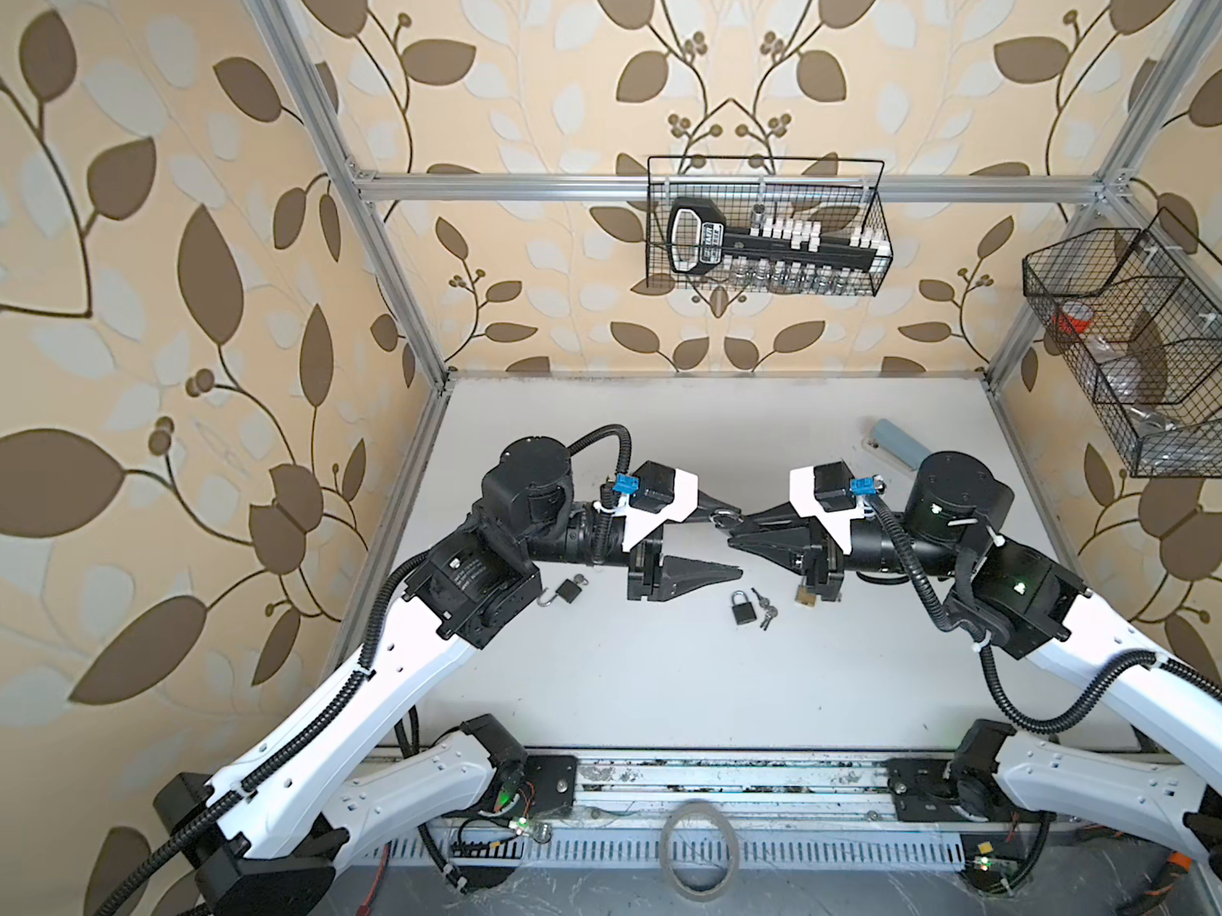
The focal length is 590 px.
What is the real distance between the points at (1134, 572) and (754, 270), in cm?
74.1
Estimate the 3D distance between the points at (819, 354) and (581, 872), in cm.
96.2
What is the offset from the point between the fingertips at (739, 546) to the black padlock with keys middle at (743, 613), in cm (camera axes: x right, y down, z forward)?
4.2, 17.1, 35.7
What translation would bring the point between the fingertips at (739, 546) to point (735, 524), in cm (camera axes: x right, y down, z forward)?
-0.4, -2.2, -0.8
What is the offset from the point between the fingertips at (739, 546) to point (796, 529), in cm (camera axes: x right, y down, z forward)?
4.8, -1.9, -2.0
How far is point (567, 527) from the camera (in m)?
0.509
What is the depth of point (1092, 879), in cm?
69.2
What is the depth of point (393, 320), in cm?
112.3
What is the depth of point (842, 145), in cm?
89.5
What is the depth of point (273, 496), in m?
0.789
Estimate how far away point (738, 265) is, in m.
0.890
